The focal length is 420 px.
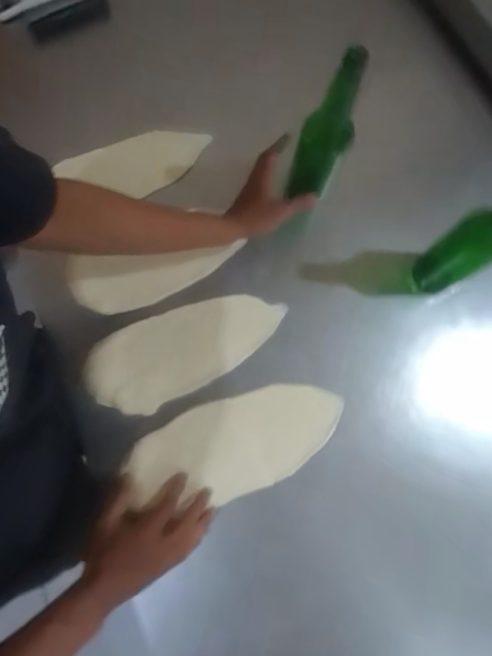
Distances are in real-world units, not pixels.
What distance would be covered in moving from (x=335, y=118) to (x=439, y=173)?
388 mm

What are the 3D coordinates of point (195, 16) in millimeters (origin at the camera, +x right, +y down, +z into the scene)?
(-114, -704, 895)

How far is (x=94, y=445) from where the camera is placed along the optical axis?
0.585 m

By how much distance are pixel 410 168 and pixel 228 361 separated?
53.1cm

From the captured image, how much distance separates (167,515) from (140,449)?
0.093 m

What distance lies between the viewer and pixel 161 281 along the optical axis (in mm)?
663

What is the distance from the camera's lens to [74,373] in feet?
1.958

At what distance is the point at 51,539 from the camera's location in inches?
19.50

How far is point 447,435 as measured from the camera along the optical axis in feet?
2.311

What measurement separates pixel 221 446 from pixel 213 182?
1.937ft

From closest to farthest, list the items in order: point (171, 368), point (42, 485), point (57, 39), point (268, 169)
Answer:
point (42, 485)
point (268, 169)
point (171, 368)
point (57, 39)

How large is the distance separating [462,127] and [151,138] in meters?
0.554

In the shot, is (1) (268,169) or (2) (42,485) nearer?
(2) (42,485)

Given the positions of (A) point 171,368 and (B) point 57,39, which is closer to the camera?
(A) point 171,368

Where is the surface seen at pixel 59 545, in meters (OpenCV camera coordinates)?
(-0.218, 0.253, 0.498)

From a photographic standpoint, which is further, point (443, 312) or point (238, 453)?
point (443, 312)

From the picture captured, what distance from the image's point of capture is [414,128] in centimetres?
76.2

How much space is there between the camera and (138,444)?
603mm

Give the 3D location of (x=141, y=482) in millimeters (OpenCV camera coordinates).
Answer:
(-147, 214, 593)

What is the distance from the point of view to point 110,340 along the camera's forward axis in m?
0.619

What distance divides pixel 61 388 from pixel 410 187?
751 millimetres

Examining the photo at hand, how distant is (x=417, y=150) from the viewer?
31.18 inches

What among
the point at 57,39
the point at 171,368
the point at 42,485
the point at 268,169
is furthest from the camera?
the point at 57,39
